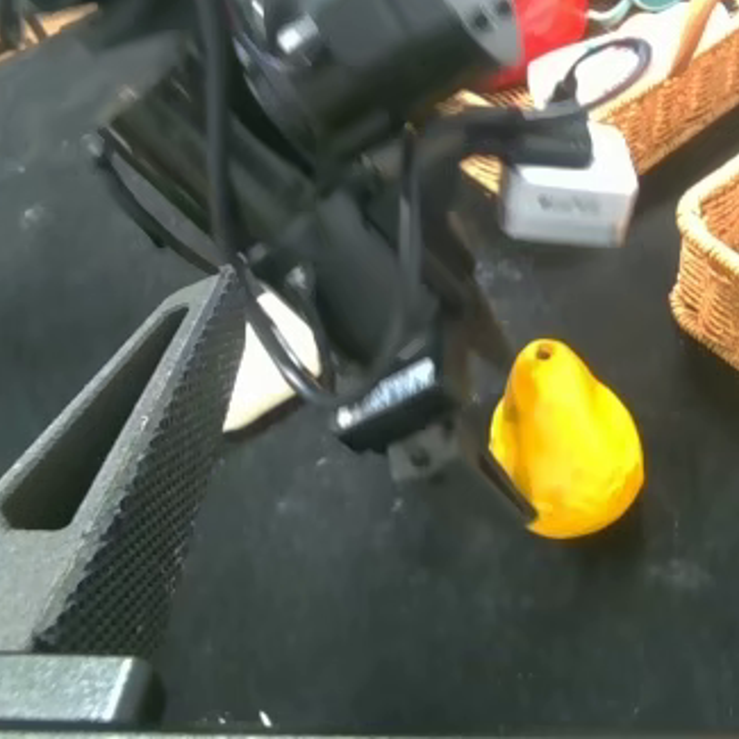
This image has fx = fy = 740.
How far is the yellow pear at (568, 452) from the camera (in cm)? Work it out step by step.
Physical span ≈ 7.8 cm
Opposite edges: (512, 364), (613, 523)
Span in the image = √((613 - 512)² + (523 - 364)²) = 188 px
Depth = focal length × physical span / span in the image = 740 × 7.8 / 188 = 30.7 cm
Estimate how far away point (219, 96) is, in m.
0.218
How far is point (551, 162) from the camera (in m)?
0.237
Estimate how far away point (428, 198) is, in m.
0.233
